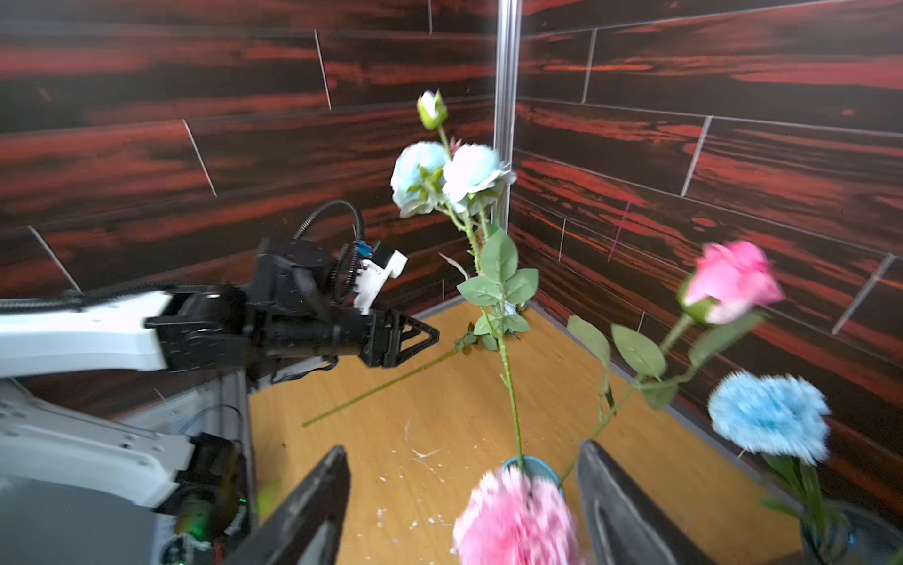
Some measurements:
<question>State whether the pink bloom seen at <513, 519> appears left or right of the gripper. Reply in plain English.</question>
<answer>Right, I think.</answer>
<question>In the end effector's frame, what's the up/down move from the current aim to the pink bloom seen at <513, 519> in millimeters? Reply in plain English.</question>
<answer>Looks like 101 millimetres down.</answer>
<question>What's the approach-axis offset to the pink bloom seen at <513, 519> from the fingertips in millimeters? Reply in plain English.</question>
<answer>39 millimetres forward.</answer>
